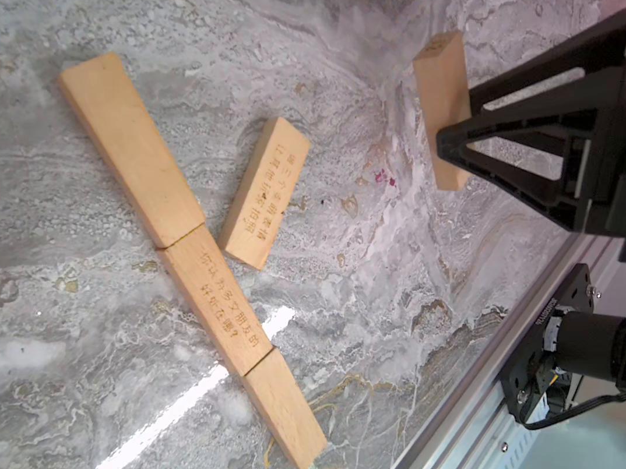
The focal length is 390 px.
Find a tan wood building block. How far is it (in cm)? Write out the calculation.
Pixel: (97, 88)
Edges: (107, 163), (160, 135)
Size in pixels = √((160 − 107)² + (163 − 135)²) = 60 px
True size ≈ 2.5 cm
Distance = focal length × true size / size in pixels = 390 × 2.5 / 60 = 16.2 cm
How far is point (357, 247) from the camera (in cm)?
26.7
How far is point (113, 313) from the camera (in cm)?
18.3
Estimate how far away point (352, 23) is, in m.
0.25
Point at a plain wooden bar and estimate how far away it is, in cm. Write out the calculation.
Pixel: (439, 63)
Edges: (422, 114), (470, 109)
Size in pixels = √((470 − 422)² + (114 − 109)²) = 48 px
True size ≈ 2.5 cm
Distance = focal length × true size / size in pixels = 390 × 2.5 / 48 = 20.3 cm
